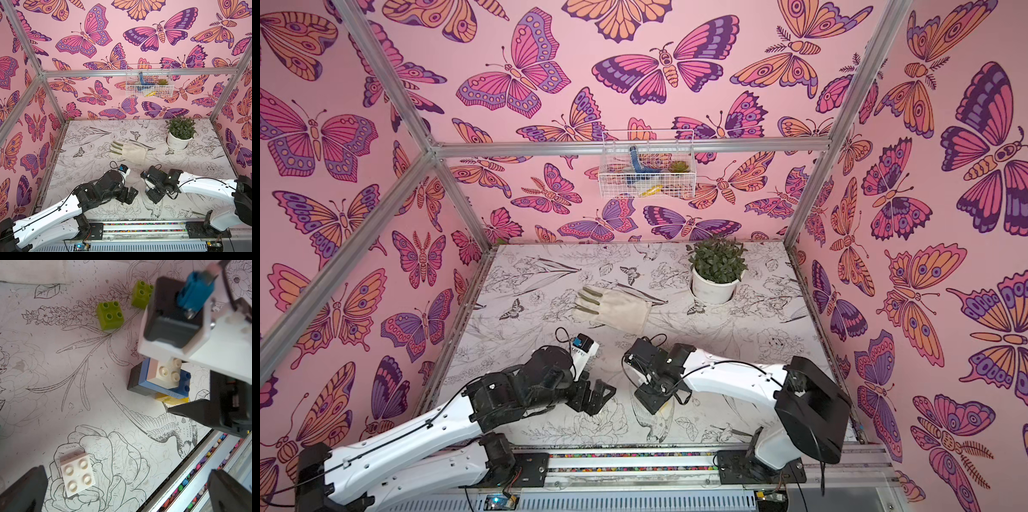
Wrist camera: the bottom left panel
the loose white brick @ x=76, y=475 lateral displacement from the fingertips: 0.057m left
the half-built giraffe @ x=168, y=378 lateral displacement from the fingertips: 0.043m right
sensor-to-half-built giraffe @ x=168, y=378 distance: 0.191m
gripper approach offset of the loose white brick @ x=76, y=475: 0.064m
